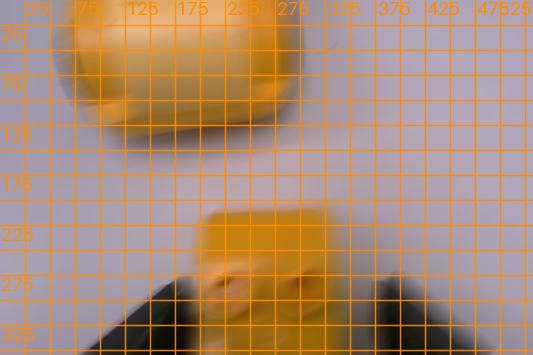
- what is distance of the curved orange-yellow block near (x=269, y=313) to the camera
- 79 millimetres
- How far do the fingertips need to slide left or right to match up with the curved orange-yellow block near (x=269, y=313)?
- 3 millimetres left
